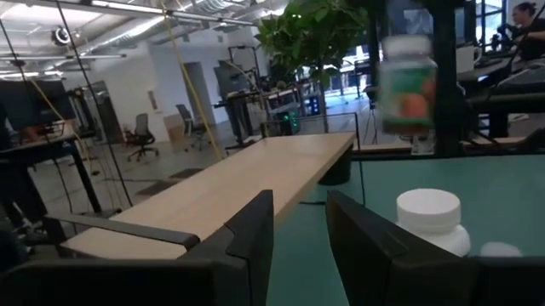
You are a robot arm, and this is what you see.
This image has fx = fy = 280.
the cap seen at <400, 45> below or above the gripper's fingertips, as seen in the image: Above
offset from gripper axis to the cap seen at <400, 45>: 14 centimetres right, then 7 centimetres up
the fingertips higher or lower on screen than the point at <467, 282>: Higher
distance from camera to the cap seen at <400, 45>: 32 centimetres
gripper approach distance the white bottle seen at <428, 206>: 11 centimetres
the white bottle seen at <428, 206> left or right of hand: Right
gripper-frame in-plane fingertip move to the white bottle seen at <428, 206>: 12 centimetres right, then 7 centimetres down
